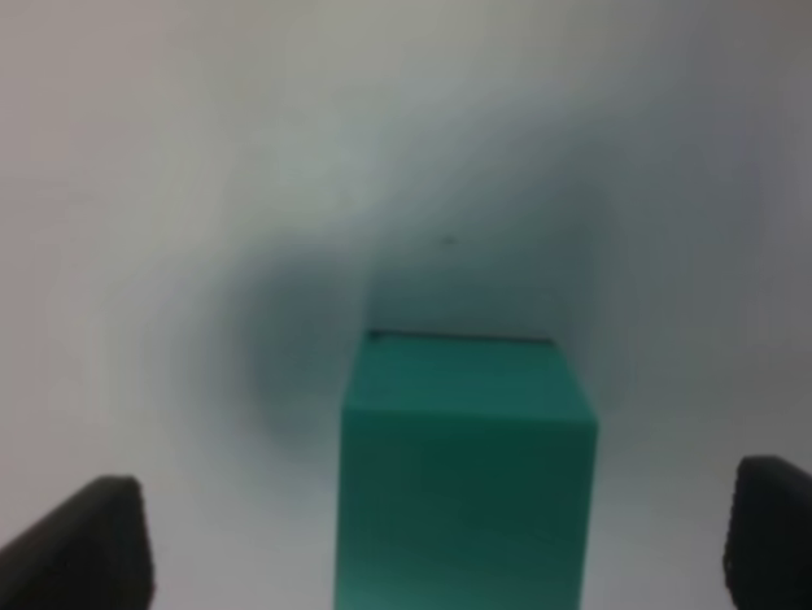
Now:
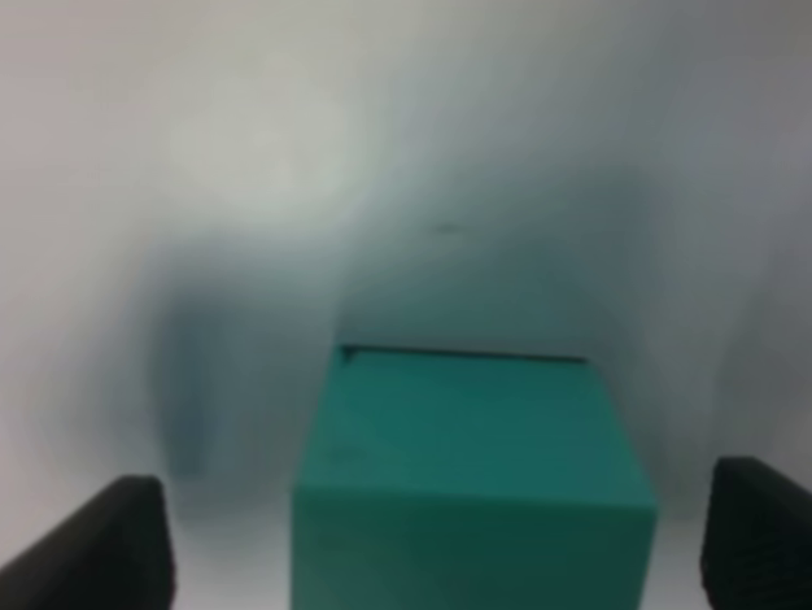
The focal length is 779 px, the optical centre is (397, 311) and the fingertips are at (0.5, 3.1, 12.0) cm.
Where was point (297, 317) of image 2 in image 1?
[337, 307]
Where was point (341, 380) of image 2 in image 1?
[370, 352]
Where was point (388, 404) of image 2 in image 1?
[403, 367]
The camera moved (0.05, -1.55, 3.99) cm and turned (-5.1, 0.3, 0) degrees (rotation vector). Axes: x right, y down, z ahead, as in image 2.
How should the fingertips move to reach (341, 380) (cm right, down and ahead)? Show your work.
In image 1: (370, 352)
Lens distortion: small
Without the rotation = (370, 352) rotated by (5.1, -0.3, 0) degrees = (366, 283)
Parallax in y = 283 - 380 = -97 px
Pixels from centre = 283 - 311 = -28 px
Depth = (focal length · move down - pixels from centre · move ahead) / parallax = (779 · (-1.55) - (-28) · 3.99) / (-97) = (-1207.45 - (-111.72)) / (-97) = -1095.73 / (-97) = 11.3 cm
Right of the camera = (x - centre x) · depth / focal length = (341 - 397) · 11.3 / 779 = -0.8 cm
Down from the camera = (y - centre y) · depth / focal length = (380 - 311) · 11.3 / 779 = 1.0 cm
From the fingertips = (right, down, depth) - fingertips = (-0.8, 1.0, 11.3) - (0.5, 3.1, 12.0) = (-1.3, -2.1, -0.7) cm
Is that point where the fingertips would close? no
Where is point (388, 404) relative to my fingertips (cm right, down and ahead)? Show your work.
In image 1: (403, 367)
Lens distortion: small
Without the rotation = (403, 367) rotated by (5.1, -0.3, 0) degrees = (399, 298)
Parallax in y = 298 - 404 = -106 px
Pixels from centre = 298 - 311 = -13 px
Depth = (focal length · move down - pixels from centre · move ahead) / parallax = (779 · (-1.55) - (-13) · 3.99) / (-106) = (-1207.45 - (-51.87)) / (-106) = -1155.58 / (-106) = 10.9 cm
Right of the camera = (x - centre x) · depth / focal length = (388 - 397) · 10.9 / 779 = -0.1 cm
Down from the camera = (y - centre y) · depth / focal length = (404 - 311) · 10.9 / 779 = 1.3 cm
From the fingertips = (right, down, depth) - fingertips = (-0.1, 1.3, 10.9) - (0.5, 3.1, 12.0) = (-0.6, -1.8, -1.1) cm
Is that point where the fingertips would close? no
